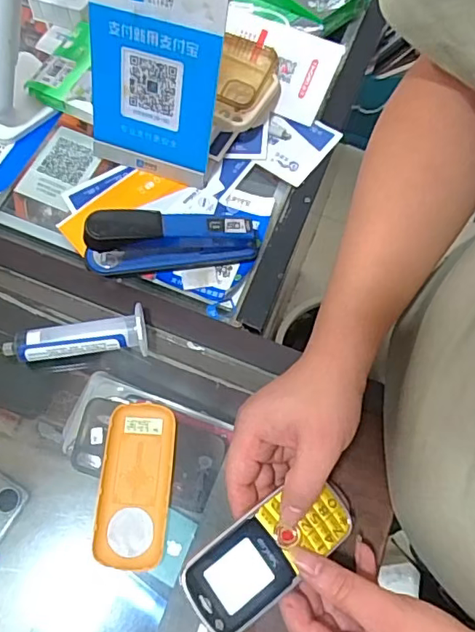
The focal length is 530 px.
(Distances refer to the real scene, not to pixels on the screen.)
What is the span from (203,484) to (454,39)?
1.383 ft

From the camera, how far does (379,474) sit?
1.363ft

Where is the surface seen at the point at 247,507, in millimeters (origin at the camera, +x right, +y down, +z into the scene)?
(6, 129, 366)

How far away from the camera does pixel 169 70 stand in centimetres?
44.0

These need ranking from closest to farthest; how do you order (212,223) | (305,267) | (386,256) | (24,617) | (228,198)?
(386,256) < (212,223) < (228,198) < (24,617) < (305,267)

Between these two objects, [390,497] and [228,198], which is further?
[228,198]

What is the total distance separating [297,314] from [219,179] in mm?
643

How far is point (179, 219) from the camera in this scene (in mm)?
448

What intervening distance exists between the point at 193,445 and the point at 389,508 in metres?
0.203

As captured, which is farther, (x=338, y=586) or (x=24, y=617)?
(x=24, y=617)

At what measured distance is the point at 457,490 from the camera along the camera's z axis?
32.8cm

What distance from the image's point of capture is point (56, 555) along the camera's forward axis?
616mm

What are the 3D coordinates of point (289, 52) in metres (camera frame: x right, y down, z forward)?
(0.051, -0.265, 0.528)

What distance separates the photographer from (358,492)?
1.346ft

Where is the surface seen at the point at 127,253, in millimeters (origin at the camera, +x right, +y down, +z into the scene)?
(-98, -56, 460)

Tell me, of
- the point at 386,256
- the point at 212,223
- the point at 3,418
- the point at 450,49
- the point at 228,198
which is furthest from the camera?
the point at 3,418

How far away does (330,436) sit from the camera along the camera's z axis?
0.352m

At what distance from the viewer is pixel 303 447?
34.9 cm

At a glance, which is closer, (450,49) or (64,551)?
(450,49)

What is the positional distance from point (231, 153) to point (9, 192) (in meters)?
0.224

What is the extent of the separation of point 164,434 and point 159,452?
0.047ft

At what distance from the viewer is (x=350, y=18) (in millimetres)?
605

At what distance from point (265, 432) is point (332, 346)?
0.251 feet
